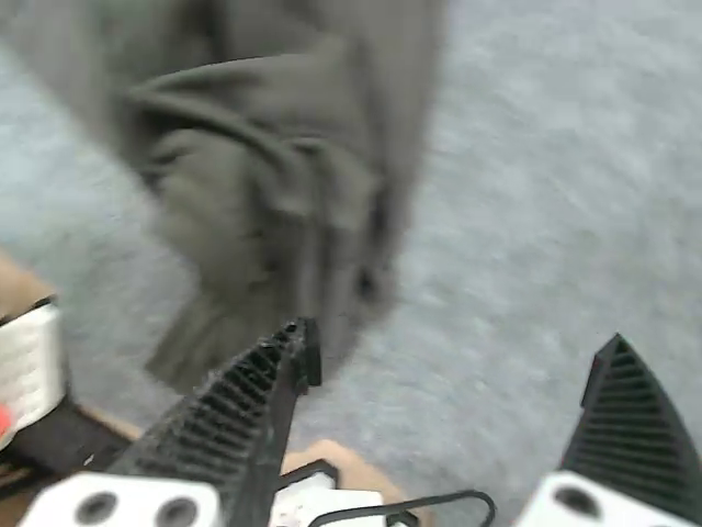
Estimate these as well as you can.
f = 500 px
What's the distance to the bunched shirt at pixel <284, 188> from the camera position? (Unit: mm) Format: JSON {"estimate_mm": 255}
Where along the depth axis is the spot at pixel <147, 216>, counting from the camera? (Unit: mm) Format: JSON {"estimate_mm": 268}
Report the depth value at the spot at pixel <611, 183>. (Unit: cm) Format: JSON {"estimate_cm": 24.9}
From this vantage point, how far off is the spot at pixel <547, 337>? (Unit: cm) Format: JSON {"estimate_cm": 26.5}
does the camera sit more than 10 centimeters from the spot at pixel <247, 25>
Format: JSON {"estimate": true}
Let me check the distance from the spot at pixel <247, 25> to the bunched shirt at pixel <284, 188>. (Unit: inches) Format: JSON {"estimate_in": 3.2}
